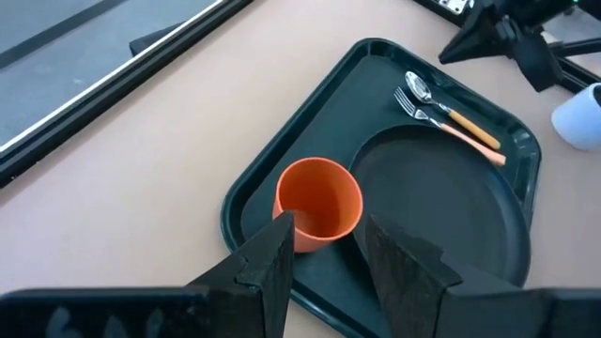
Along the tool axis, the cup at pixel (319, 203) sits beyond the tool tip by 8.2in.
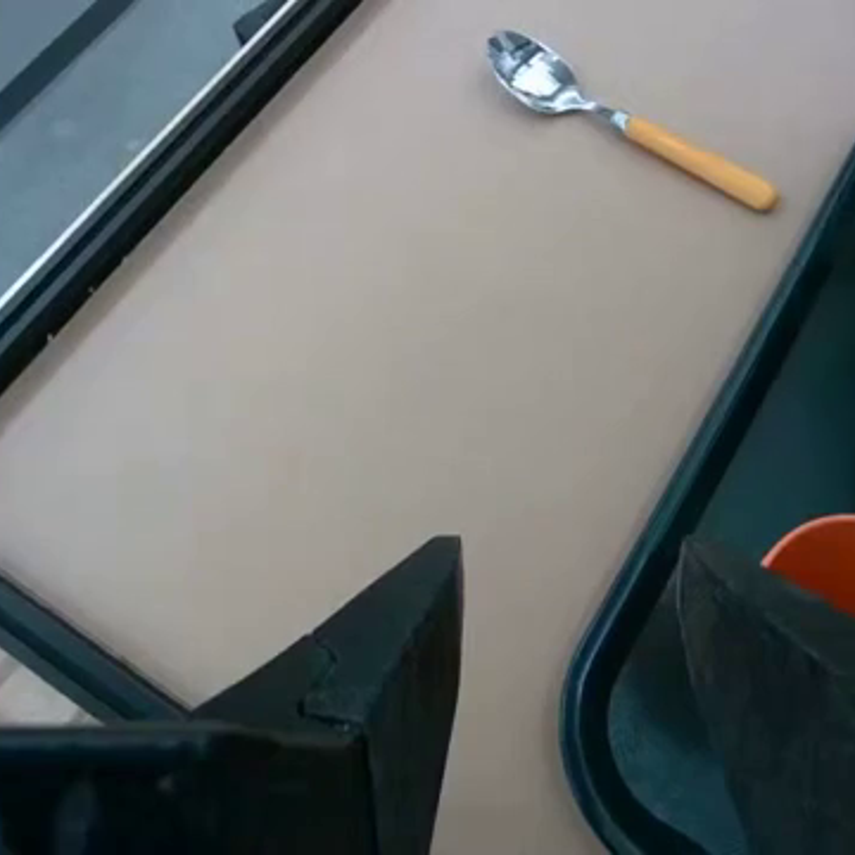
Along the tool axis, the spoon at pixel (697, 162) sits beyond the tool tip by 14.2in.
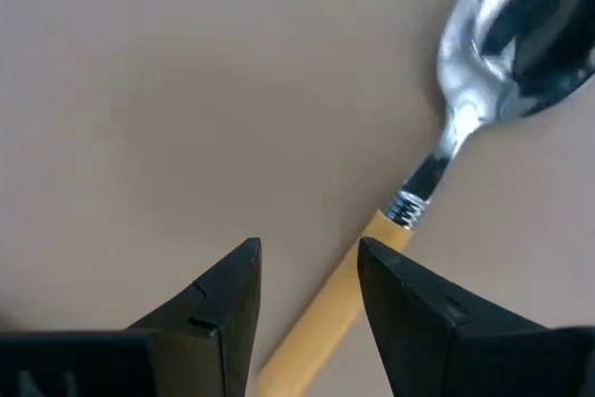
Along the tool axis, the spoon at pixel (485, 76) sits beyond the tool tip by 1.0in.
